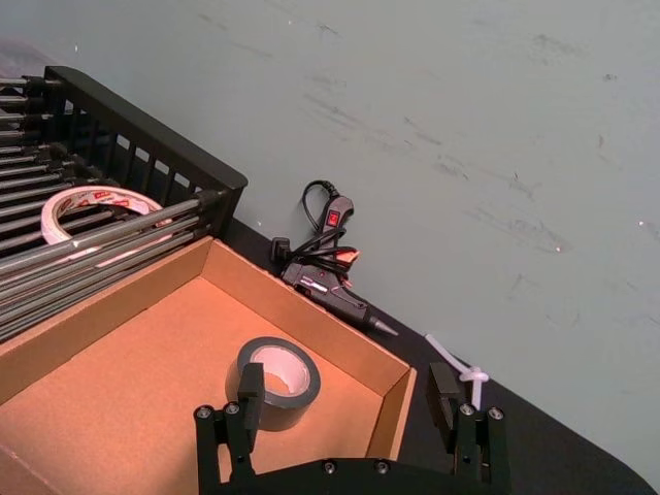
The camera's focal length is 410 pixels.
distance camera the brown box near (125, 383)
Measure in centimeters. Round it. Leave out the unit.
24
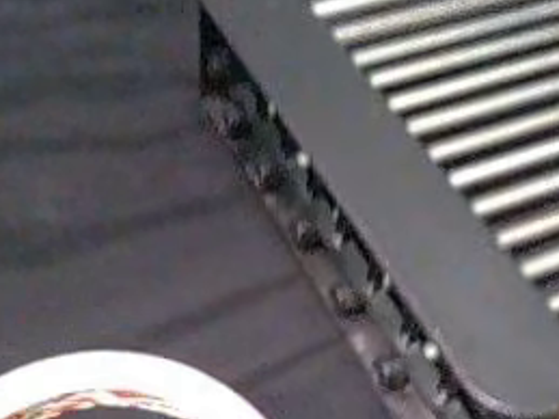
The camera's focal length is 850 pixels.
distance camera pixel (396, 89)
Measure in centimeters. Round it. Leave out the unit.
38
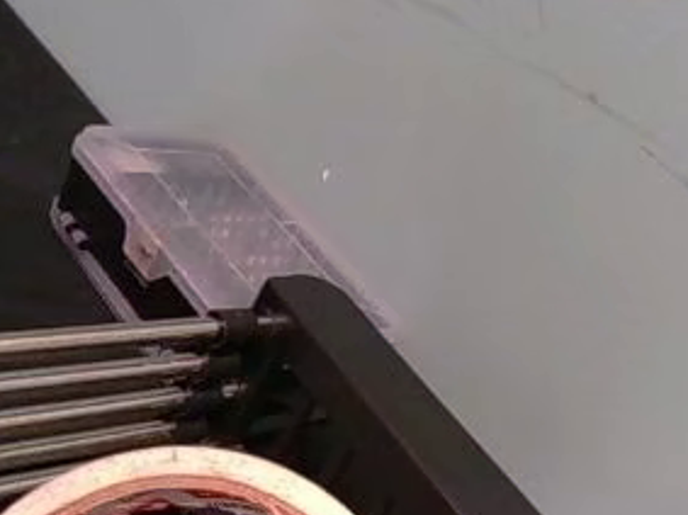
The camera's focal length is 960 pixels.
distance camera pixel (317, 256)
Measure in centimeters. Round it. Leave out the unit.
46
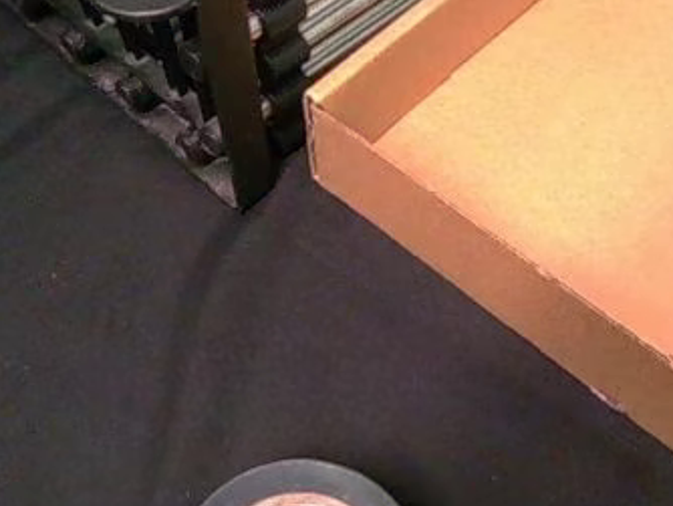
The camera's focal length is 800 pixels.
distance camera pixel (172, 323)
Measure in centimeters. Round it. Leave out the unit.
24
